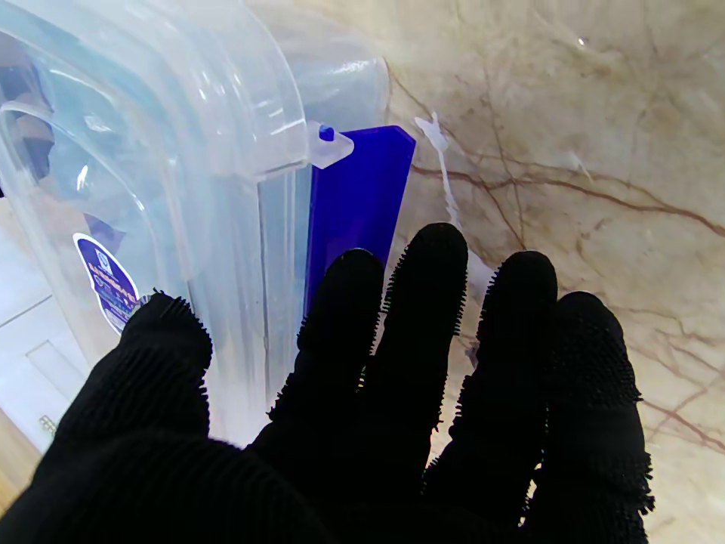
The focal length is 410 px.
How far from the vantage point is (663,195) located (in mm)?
101

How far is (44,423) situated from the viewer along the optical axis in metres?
0.427

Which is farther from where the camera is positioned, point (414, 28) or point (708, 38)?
point (414, 28)

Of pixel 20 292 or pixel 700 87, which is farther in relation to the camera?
pixel 20 292

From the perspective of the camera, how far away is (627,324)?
120 mm

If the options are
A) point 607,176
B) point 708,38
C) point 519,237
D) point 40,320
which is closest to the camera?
point 708,38

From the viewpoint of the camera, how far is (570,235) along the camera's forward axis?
0.118 m

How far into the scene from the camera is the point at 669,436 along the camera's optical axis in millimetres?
129

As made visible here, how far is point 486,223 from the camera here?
13.2 cm

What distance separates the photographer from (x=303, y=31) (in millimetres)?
132

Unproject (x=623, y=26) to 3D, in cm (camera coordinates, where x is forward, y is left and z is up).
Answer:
(9.1, -5.6, 5.3)

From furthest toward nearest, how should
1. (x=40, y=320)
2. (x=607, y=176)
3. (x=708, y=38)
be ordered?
(x=40, y=320)
(x=607, y=176)
(x=708, y=38)

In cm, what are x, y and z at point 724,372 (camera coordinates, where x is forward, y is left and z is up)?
(11.1, -9.8, -2.7)

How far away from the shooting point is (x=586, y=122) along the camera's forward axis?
4.07 inches

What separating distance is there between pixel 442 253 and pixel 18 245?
641 millimetres

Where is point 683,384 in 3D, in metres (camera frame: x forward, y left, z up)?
(0.119, -0.093, -0.032)

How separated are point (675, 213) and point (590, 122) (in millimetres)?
30

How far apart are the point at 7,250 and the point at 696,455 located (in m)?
0.704

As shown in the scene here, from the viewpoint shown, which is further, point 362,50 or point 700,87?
point 362,50

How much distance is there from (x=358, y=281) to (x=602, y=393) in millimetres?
65

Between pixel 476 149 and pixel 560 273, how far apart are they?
0.045 metres

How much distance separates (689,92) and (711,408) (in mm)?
87

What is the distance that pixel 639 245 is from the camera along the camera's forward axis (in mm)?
109
